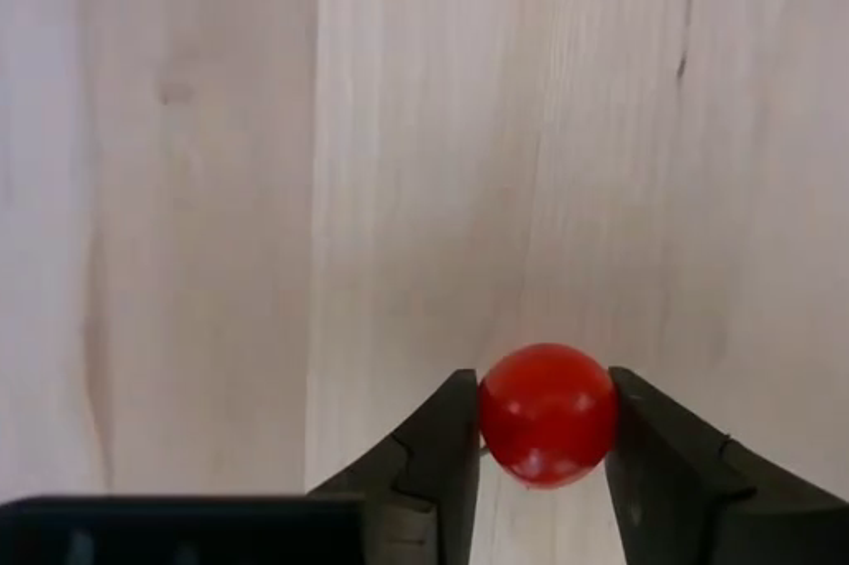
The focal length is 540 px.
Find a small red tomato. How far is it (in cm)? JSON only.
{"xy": [546, 389], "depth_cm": 8.5}
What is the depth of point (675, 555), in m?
0.069
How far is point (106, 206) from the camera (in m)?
0.108
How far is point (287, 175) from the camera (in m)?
0.107
